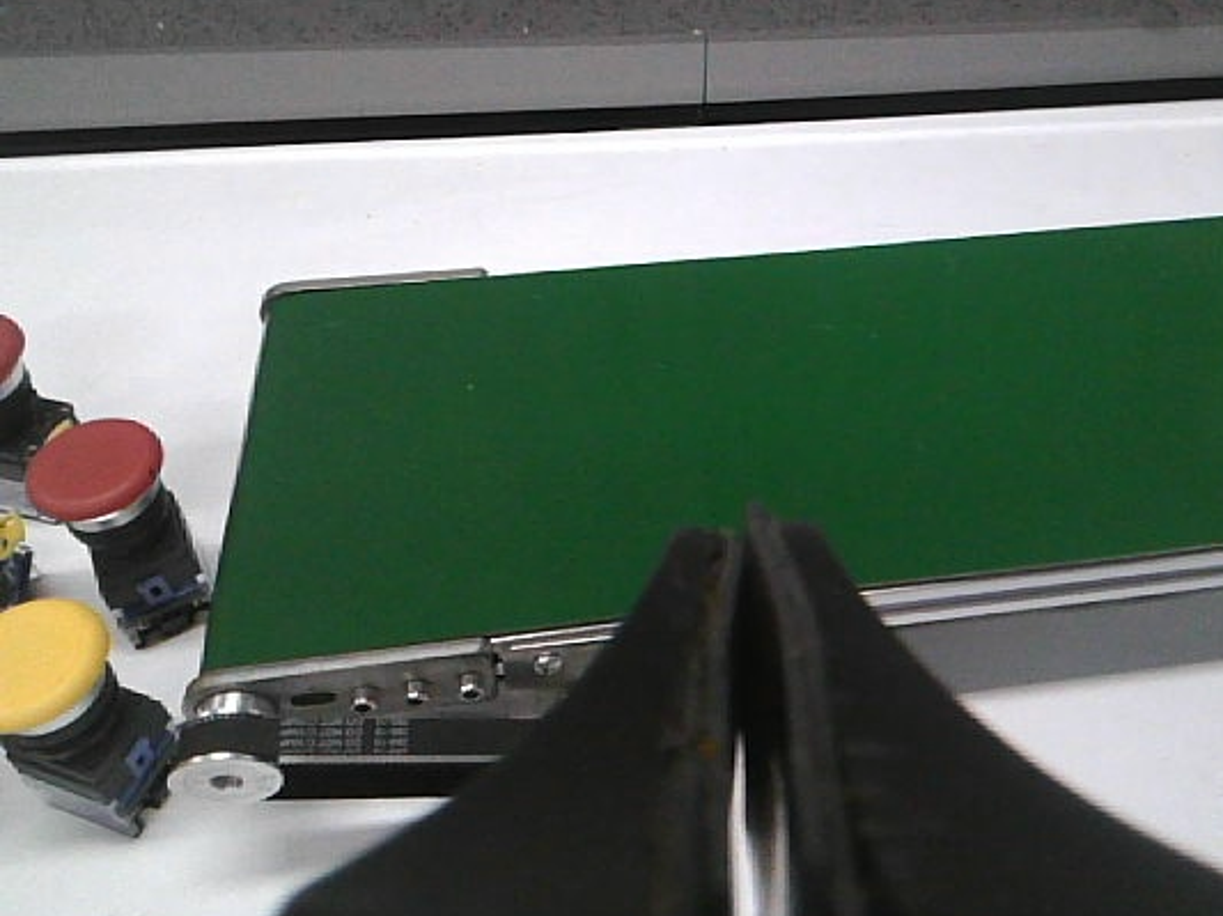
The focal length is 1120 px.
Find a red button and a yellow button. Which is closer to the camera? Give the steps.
Red button: at (104, 497), depth ~ 33.8 cm
Yellow button: at (58, 699), depth ~ 29.3 cm
Compare the depths: 29.3 < 33.8
Closer: yellow button
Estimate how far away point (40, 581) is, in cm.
40.1
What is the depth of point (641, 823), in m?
0.066
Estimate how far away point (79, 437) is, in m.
0.352
